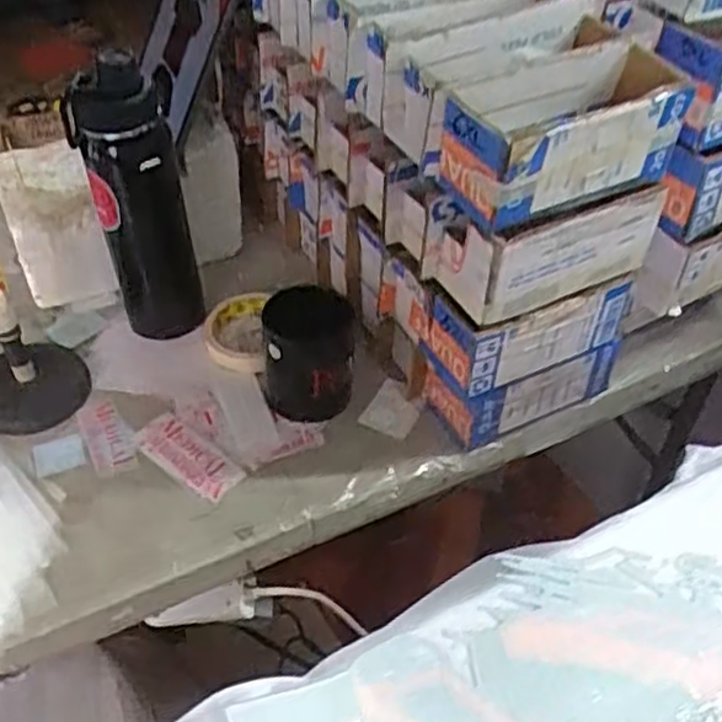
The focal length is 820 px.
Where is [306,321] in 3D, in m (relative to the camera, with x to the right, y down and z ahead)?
(-0.045, -0.033, 0.687)

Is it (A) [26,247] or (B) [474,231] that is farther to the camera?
(A) [26,247]

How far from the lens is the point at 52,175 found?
2.809ft

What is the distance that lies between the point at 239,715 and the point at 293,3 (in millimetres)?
545

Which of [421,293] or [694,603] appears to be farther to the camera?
[421,293]

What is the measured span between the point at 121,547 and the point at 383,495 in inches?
8.78

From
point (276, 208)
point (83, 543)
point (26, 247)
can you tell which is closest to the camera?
point (83, 543)

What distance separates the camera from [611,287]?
64.7 cm

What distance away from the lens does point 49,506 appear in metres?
0.688

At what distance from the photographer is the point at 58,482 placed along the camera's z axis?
28.39 inches

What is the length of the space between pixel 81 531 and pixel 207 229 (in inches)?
14.79

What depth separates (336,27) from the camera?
2.050ft

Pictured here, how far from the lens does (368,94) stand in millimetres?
634

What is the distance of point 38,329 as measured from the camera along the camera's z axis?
844mm

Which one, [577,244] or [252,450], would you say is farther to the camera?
[252,450]

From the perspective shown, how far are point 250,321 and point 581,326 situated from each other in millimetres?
346

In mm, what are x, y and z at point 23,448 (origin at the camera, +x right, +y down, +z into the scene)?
(-311, 81, 747)

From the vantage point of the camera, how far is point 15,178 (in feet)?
2.766

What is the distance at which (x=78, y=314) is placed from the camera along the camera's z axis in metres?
0.872

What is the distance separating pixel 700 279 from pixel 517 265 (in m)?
0.252

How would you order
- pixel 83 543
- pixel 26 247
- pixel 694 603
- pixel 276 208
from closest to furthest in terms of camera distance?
pixel 694 603, pixel 83 543, pixel 26 247, pixel 276 208

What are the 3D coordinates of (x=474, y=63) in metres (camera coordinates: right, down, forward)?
(0.080, -0.211, 0.591)

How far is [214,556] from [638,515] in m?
0.329
